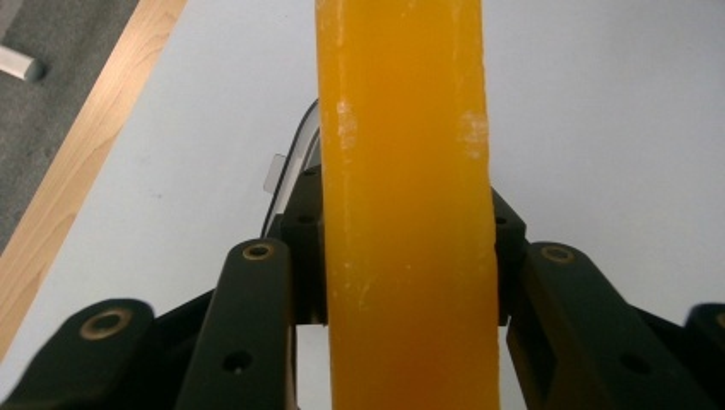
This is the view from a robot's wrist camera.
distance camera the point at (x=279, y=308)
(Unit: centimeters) Roughly 6.1 centimetres.
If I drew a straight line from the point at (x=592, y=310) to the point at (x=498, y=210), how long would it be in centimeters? Roughly 3.3 centimetres.
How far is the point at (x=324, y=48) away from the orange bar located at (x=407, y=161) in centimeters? Roughly 3.0 centimetres.
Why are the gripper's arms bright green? They aren't green; they're black.
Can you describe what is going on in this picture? A black gripper is seen from above, with a long yellow-orange bar between its jaws and running toward the camera. Below is a pale surface with a wood-toned edge, and grey flooring shows in the upper left corner. Part of a rounded, clear-looking object is visible behind the bar.
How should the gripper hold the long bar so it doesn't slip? Squeeze it firmly and evenly from both sides.
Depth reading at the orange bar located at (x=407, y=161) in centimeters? Roughly 7.5 centimetres.
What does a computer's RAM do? It temporarily holds data in use.
